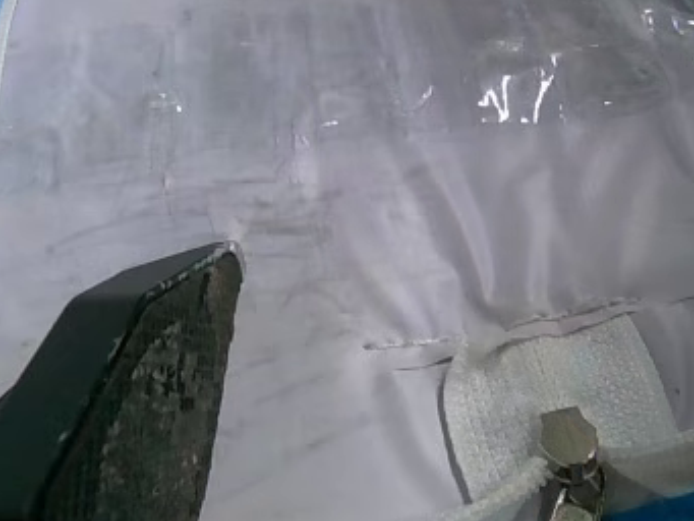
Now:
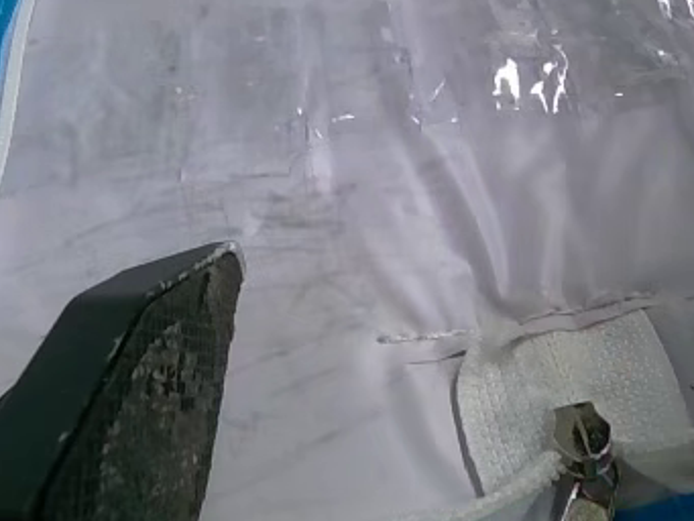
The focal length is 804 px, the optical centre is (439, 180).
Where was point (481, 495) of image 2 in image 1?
[468, 502]
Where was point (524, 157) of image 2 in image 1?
[509, 165]
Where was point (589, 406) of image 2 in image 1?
[575, 411]
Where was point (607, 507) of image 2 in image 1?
[594, 512]
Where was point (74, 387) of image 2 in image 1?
on the gripper
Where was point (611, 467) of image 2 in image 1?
[597, 471]
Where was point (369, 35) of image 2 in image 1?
[354, 41]
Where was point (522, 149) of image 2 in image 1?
[507, 157]
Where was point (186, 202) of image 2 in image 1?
[170, 208]
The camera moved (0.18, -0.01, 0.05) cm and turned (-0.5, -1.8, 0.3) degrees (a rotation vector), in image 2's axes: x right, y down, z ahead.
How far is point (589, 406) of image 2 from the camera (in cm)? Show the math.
Same point in image 1: (575, 411)
Lens distortion: small
Corrected for the turn = (575, 411) rotated by (0.5, 1.8, -0.3) degrees = (602, 404)
Disparity in x = 602 - 589 = 13 px
Pixels from centre = 602 - 439 = 163 px
Depth = (focal length × move right - pixels from centre × move ahead) / disparity = (804 × 0.18 - 163 × 0.05) / 13 = (144.72 - 8.15) / 13 = 136.57 / 13 = 10.5 cm
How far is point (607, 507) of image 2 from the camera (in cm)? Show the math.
Same point in image 1: (594, 512)
Lens distortion: small
Corrected for the turn = (594, 512) rotated by (0.5, 1.8, -0.3) degrees = (621, 505)
Disparity in x = 621 - 607 = 14 px
Pixels from centre = 621 - 439 = 182 px
Depth = (focal length × move right - pixels from centre × move ahead) / disparity = (804 × 0.18 - 182 × 0.05) / 14 = (144.72 - 9.1) / 14 = 135.62 / 14 = 9.7 cm
